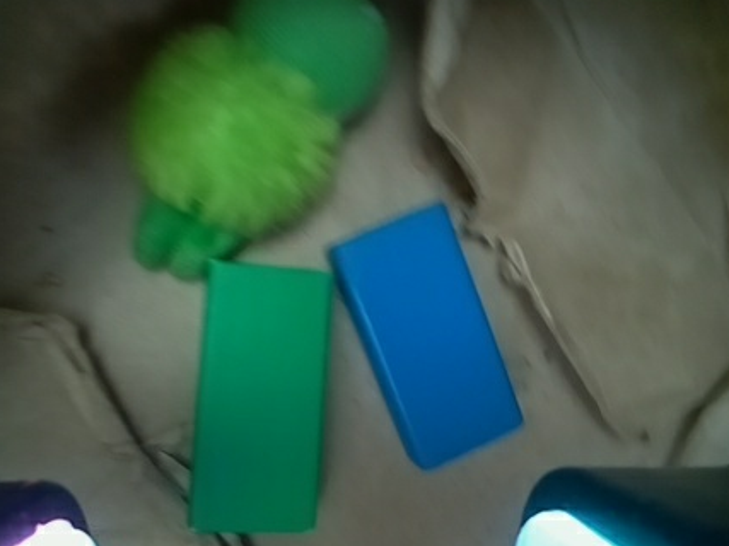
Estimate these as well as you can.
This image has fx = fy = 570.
What's the z-distance of the spot at x=547, y=169 from the camera (centimetres)? Round it.
Answer: roughly 16 centimeters
From this vantage point, how far off is the spot at x=272, y=81 (centimetres)? Round it.
Answer: roughly 11 centimeters
Am I right that the spot at x=198, y=473 is closer to the camera than the spot at x=586, y=290, or not? (Y/N)
Answer: Y
Does the camera see the spot at x=557, y=314 from a shorter distance than the spot at x=330, y=91? (Y/N)
Answer: N
Work out how far the spot at x=17, y=154 is from the camera's viewpoint. [centimetres] Round it.
Answer: roughly 12 centimeters
how far apart the spot at x=17, y=154 and the spot at x=272, y=81
[centimetres] Round it.
Answer: roughly 6 centimeters
